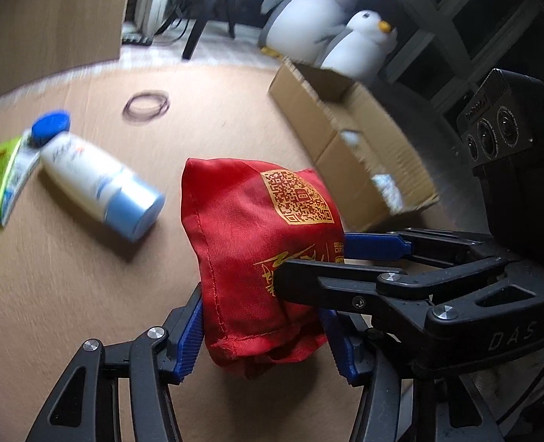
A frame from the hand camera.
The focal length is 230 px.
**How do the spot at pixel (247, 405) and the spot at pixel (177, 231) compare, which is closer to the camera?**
spot at pixel (247, 405)

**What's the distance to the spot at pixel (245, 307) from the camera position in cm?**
10.1

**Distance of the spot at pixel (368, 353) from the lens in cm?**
6.9

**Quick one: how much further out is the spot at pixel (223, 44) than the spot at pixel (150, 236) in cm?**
21.4

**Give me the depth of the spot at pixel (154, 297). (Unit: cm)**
14.8

